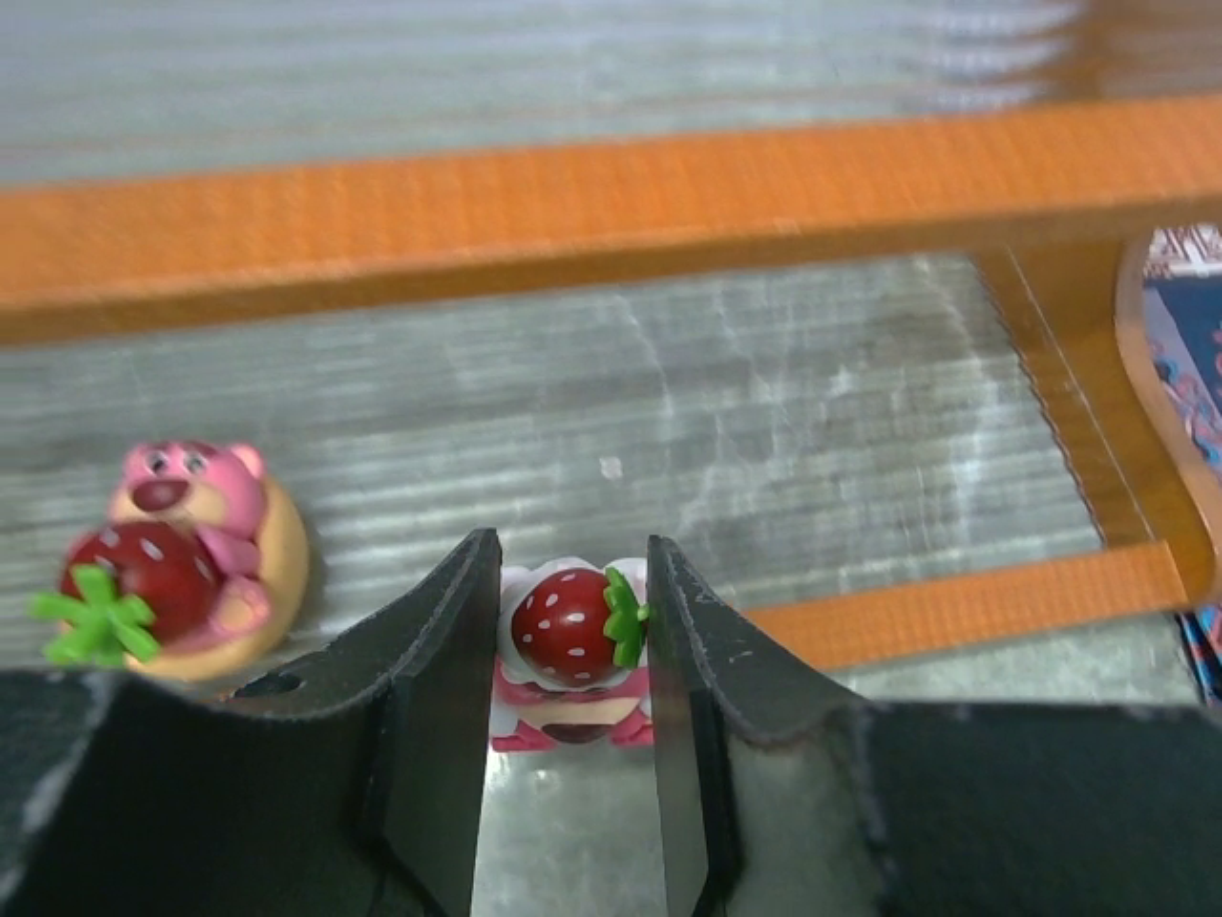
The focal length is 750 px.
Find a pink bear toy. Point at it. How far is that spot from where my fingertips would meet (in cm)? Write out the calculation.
Where the fingertips would meet: at (578, 552), depth ≈ 14.9 cm
Pink bear toy: at (180, 553), depth ≈ 17.1 cm
Ahead = object depth - fingertip depth = 17.1 - 14.9 = 2.2 cm
Right of the fingertips ≈ -9.3 cm
Down from the fingertips ≈ 0.3 cm
Distance = sqrt(ahead^2 + right^2 + down^2) = sqrt(2.2^2 + (-9.3)^2 + 0.3^2) = 9.6 cm
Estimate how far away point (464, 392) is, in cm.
26.6
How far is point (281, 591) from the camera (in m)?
0.198
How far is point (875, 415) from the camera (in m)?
0.273
